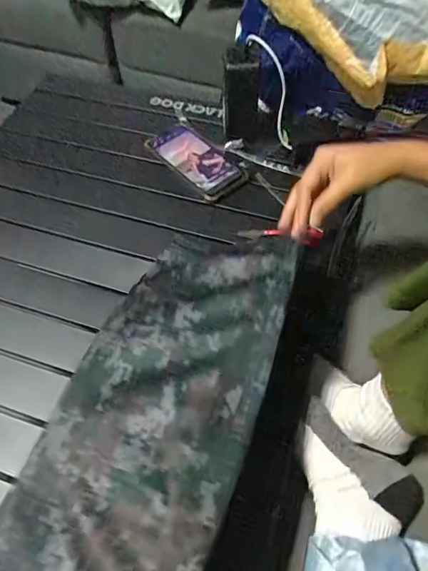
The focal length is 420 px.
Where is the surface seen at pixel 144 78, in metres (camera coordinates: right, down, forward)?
(-0.190, -0.565, 1.162)

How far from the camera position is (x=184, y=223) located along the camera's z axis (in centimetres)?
60.8

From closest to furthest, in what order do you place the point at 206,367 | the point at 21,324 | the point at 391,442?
the point at 206,367 < the point at 391,442 < the point at 21,324

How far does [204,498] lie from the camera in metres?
0.321

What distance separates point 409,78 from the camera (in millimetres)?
646

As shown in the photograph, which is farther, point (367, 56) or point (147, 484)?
point (367, 56)

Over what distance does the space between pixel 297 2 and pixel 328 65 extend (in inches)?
3.65

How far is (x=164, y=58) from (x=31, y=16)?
1.309 ft

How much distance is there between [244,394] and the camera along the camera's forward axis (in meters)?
0.376

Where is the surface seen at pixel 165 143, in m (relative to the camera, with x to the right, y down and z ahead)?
(-0.078, -0.227, 0.682)

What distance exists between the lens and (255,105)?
0.730m

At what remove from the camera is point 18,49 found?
4.018ft

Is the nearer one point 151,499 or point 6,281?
point 151,499

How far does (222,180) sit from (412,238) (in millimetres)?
288

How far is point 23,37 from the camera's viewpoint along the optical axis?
1.193 meters

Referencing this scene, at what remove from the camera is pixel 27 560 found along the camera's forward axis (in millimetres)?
346

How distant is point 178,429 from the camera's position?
37.4 cm

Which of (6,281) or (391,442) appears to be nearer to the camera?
(391,442)

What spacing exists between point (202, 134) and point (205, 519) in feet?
1.934

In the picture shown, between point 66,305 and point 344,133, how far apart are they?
0.531 meters

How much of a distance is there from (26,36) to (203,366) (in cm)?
121.3

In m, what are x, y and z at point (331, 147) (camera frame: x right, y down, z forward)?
(0.121, -0.143, 0.439)

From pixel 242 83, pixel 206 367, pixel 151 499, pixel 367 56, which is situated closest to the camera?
pixel 151 499
